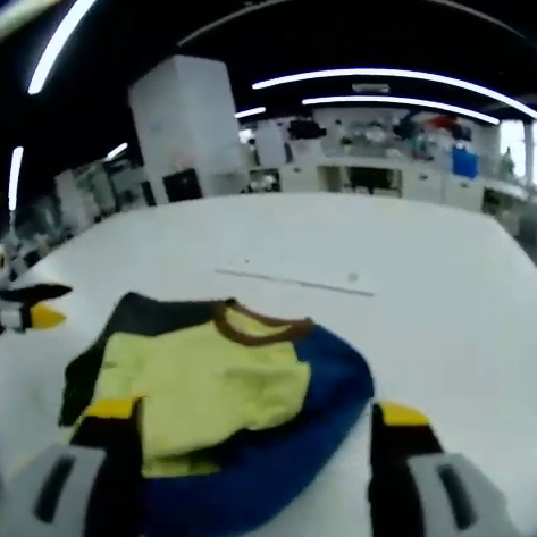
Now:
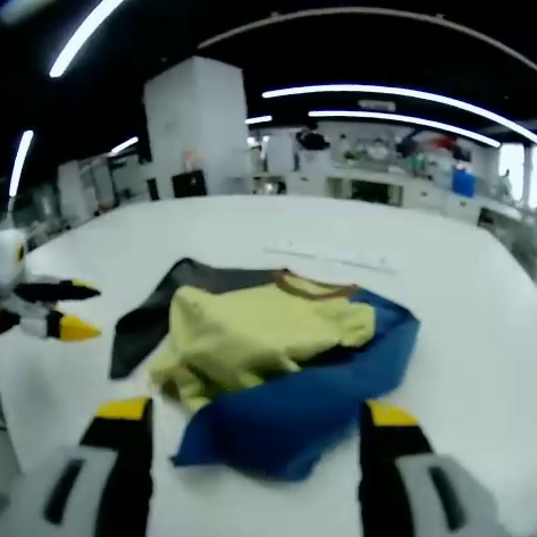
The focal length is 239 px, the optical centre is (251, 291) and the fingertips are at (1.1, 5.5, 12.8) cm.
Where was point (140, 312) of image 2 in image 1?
[85, 358]
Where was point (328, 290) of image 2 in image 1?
[273, 329]
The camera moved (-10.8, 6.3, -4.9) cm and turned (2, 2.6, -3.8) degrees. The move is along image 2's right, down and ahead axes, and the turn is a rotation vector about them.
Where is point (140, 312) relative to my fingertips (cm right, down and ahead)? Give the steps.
Same point in image 1: (85, 358)
Lens distortion: too large to triangulate
Depth by eye ≈ 30.3 cm
Right of the camera ≈ -15.4 cm
Down from the camera ≈ 3.0 cm
From the fingertips = (right, down, depth) − fingertips = (-15.4, 3.0, 30.3) − (1.1, 5.5, 12.8) = (-16.5, -2.5, 17.5) cm
Between the fingers? no
